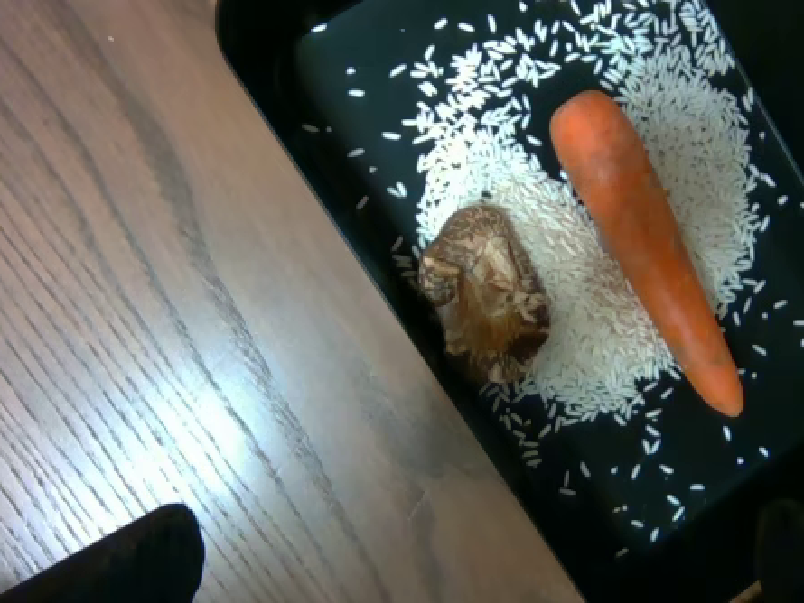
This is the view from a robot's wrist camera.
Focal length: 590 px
check: width of the carrot located at <597, 143> < 1 cm?
Nope.
distance from camera to the carrot located at <597, 143>?
21 cm.
What's the end-to-end length of the carrot located at <597, 143>?
13 cm.
